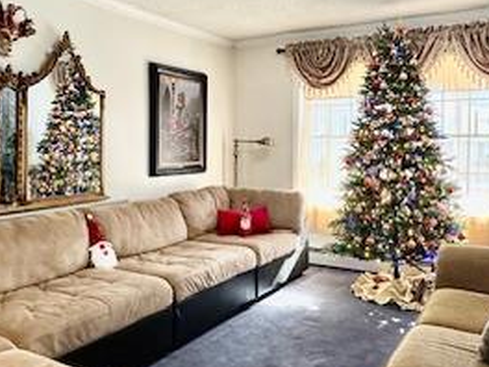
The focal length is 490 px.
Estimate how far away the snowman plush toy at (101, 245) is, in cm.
330.7
